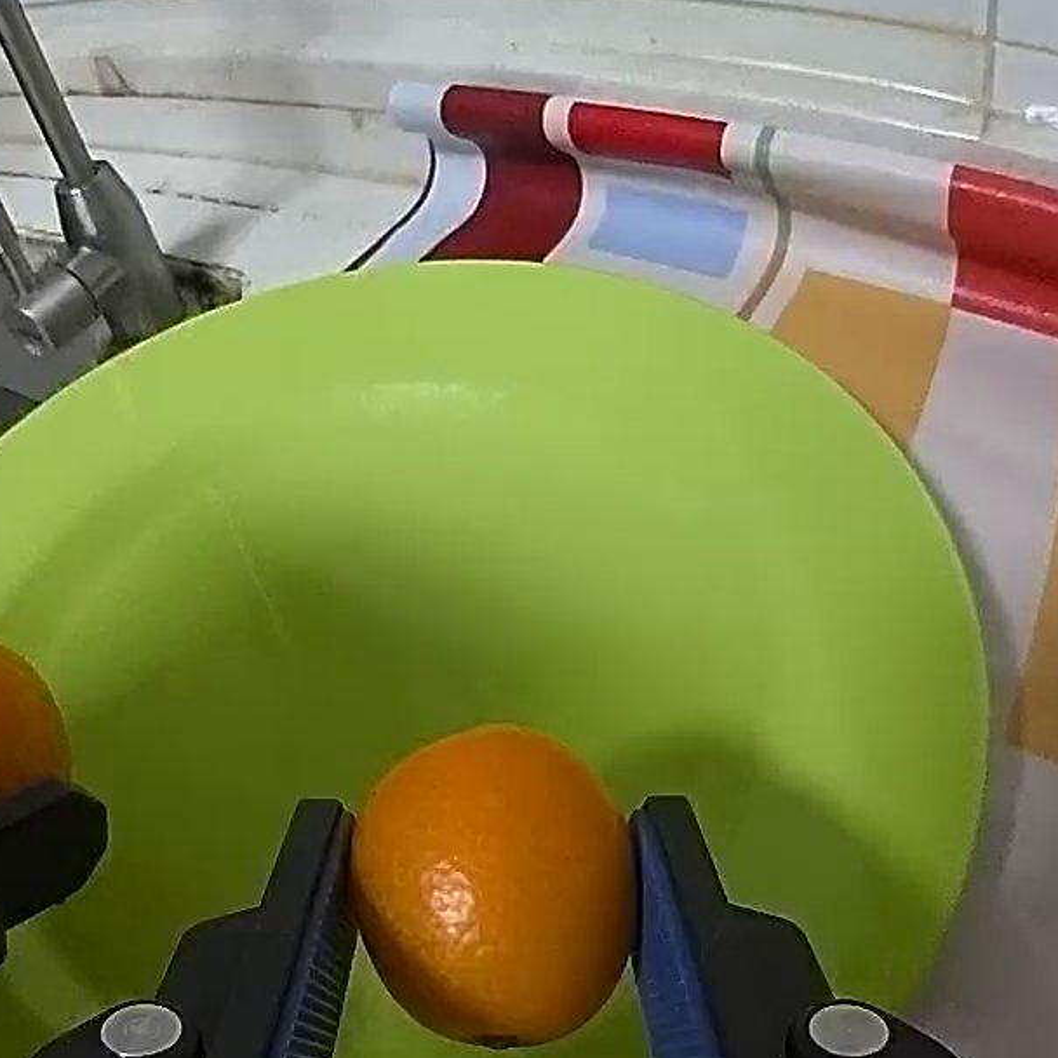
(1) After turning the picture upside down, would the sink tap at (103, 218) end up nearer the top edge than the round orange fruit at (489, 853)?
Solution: no
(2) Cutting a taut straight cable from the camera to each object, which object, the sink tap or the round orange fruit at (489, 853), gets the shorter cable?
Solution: the round orange fruit
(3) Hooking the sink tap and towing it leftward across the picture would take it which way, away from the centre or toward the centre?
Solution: away from the centre
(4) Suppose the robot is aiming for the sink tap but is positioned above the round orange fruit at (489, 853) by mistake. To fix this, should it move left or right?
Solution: left
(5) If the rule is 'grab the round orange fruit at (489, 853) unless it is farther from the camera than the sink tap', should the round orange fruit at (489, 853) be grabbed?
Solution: yes
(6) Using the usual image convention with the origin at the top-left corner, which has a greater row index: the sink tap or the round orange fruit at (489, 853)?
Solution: the round orange fruit
